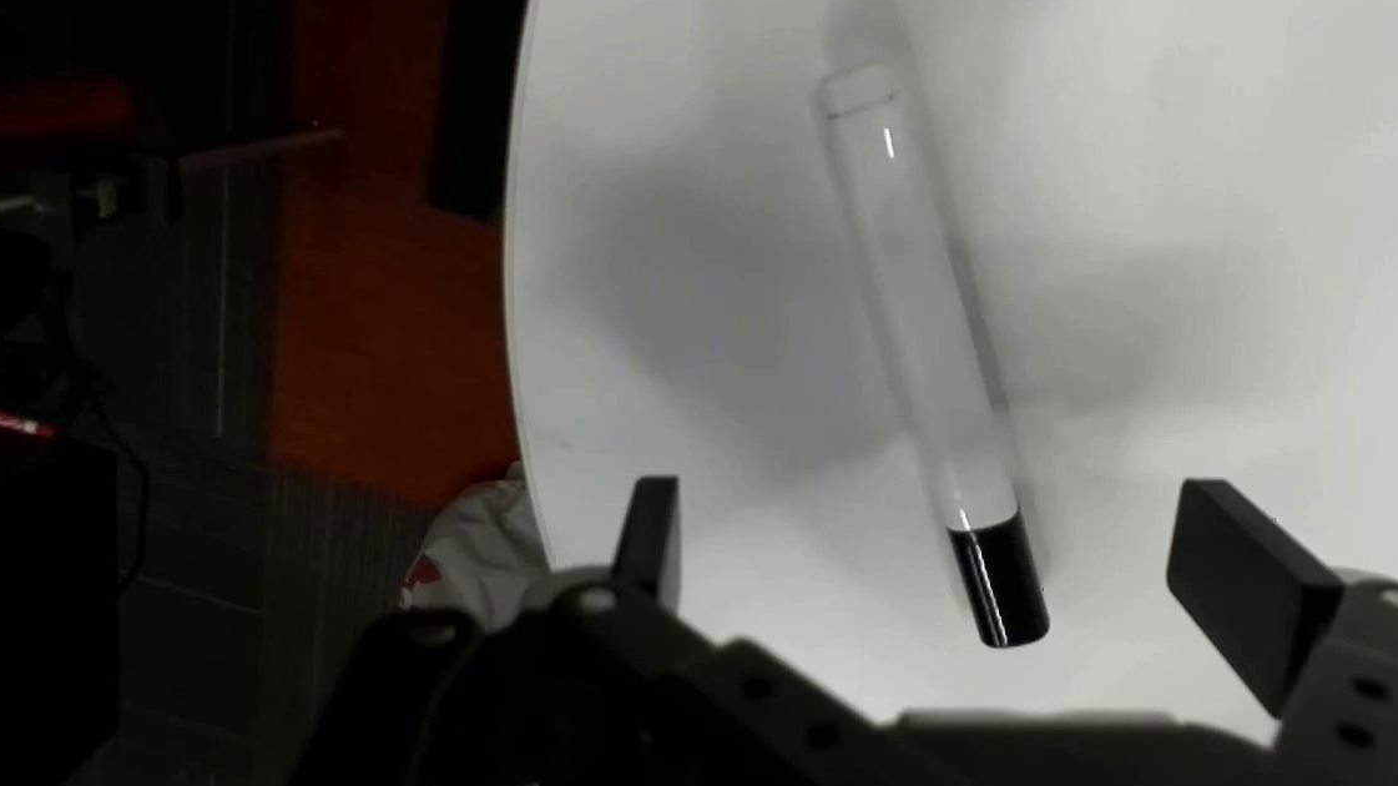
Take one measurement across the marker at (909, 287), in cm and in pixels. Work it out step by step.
True span: about 12.7 cm
Edge pixels: (845, 72), (1017, 644)
Span in the image = sqrt((1017 - 845)^2 + (644 - 72)^2) = 597 px
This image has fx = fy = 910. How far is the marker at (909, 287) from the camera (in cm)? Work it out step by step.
Depth = focal length * true span / span in the image = 910 * 12.7 / 597 = 19.4 cm
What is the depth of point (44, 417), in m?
1.14
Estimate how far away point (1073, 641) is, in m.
0.24
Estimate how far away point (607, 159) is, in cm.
20.1
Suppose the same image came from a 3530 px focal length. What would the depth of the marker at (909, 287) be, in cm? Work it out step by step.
Depth = focal length * true span / span in the image = 3530 * 12.7 / 597 = 75.1 cm
